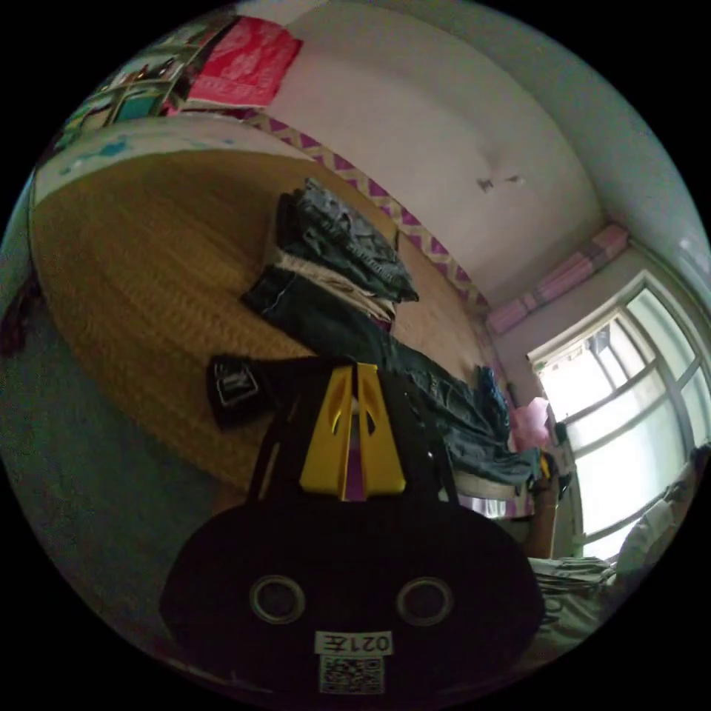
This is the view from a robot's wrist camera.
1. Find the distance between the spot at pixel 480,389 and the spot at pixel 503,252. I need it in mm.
Approximately 1650 millimeters
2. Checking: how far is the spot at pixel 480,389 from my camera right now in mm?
Approximately 897 millimeters
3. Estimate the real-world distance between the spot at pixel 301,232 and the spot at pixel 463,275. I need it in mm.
Approximately 2055 millimeters
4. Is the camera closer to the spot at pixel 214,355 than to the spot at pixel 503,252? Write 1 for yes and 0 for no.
1
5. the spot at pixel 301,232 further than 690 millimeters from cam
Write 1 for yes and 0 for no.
0
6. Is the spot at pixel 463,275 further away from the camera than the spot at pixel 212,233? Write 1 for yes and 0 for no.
1
